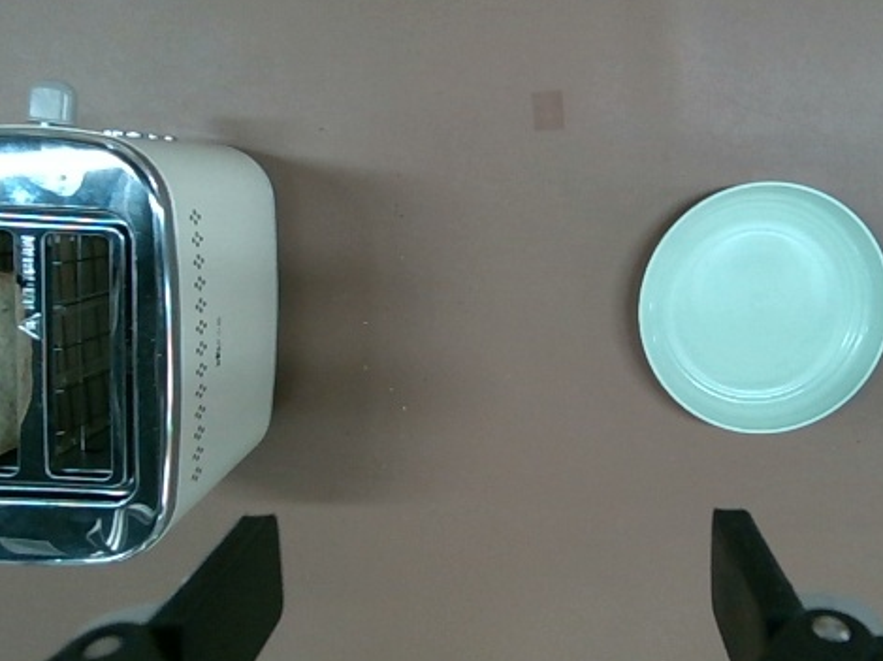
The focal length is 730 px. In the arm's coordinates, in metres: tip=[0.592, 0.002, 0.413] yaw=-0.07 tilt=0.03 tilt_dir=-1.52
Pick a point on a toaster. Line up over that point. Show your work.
Toaster: pixel (204, 339)
Spot straight below the gripper: (532, 269)
Gap right in the image ≈ -0.196 m
Gap up in the image ≈ -0.019 m
Image right, in the arm's axes = (cos(yaw), sin(yaw)) = (cos(-0.07), sin(-0.07)) = (0.998, -0.070)
Image up, in the arm's axes = (-sin(yaw), cos(yaw)) = (0.070, 0.998)
Move = gap right · image right + gap up · image up = -0.196 · (0.998, -0.070) + (-0.019) · (0.070, 0.998) = (-0.197, -0.005) m
Target = tip + move = (0.592, 0.002) + (-0.197, -0.005) = (0.395, -0.003) m
Length of the move = √((-0.197)² + (-0.005)²) = 0.197 m
Lined up already (within 0.02 m)? 0.197 ≥ 0.02, so no
